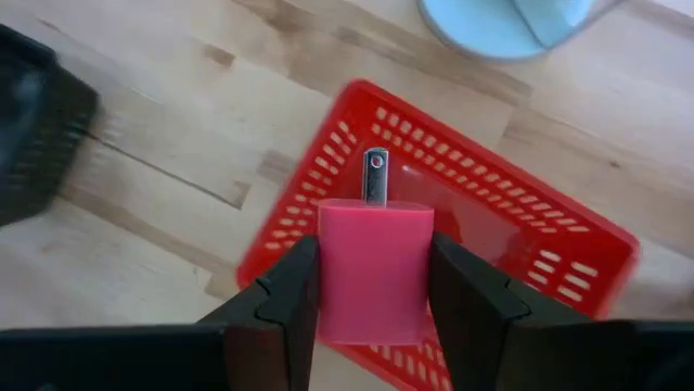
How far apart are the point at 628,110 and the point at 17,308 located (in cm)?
40.6

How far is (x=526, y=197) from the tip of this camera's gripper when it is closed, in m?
0.102

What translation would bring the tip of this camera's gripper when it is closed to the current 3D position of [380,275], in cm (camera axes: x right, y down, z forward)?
(-0.1, 0.4, -1.3)

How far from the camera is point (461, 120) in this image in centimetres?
21.7

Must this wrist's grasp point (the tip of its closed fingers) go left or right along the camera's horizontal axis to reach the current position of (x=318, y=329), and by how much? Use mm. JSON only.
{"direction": "left", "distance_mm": 18}

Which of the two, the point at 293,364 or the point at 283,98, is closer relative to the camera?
the point at 293,364

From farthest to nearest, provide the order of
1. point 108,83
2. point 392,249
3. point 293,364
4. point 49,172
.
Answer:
point 108,83, point 49,172, point 392,249, point 293,364

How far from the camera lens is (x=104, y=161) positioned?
0.750 ft

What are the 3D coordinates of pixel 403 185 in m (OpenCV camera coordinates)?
(0.035, -0.005, 0.215)

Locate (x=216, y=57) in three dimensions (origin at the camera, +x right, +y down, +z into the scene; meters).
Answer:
(-0.083, -0.087, 0.226)

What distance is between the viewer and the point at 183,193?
225mm

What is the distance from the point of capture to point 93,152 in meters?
0.229

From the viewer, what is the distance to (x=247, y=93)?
0.735 ft

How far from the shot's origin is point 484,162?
16.4 centimetres

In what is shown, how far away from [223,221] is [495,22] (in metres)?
0.202

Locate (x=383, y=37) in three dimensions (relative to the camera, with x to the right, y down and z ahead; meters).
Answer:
(0.023, -0.097, 0.220)

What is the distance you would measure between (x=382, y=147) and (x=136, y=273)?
177 mm

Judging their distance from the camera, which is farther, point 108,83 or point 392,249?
point 108,83

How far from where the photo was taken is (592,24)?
0.698 feet

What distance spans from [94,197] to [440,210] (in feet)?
0.727

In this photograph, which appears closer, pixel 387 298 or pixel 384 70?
pixel 387 298

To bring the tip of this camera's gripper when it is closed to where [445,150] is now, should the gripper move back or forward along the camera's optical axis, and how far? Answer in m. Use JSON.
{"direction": "forward", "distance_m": 0.068}

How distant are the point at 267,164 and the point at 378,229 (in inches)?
5.61

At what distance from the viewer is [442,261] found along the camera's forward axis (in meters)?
0.088

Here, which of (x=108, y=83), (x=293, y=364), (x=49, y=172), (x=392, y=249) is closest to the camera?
(x=293, y=364)

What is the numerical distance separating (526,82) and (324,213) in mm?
181

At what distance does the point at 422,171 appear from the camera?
0.214m
